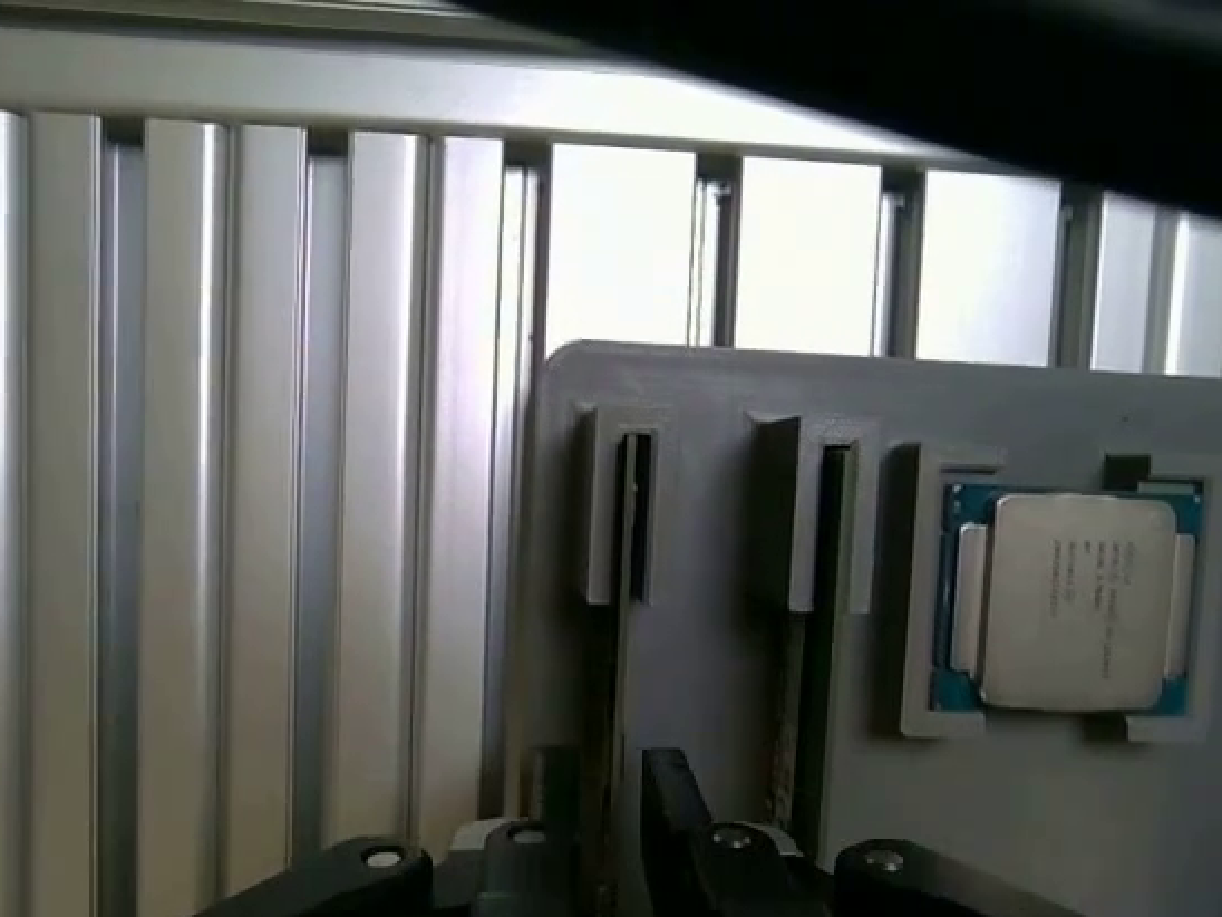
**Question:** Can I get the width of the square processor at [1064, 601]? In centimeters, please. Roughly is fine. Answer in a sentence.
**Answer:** From the image, the width of the square processor at [1064, 601] is estimated at 5 cm.

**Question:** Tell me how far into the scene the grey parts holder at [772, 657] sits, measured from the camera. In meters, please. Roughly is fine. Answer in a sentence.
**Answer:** The range from the camera to the grey parts holder at [772, 657] is 0.18 m.

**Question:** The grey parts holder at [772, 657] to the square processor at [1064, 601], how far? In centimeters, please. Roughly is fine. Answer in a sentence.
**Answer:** The real-world distance between the grey parts holder at [772, 657] and the square processor at [1064, 601] is approximately 6 cm.

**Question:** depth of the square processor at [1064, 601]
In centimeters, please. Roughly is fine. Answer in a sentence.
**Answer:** The distance from the camera to the square processor at [1064, 601] is 17 cm.

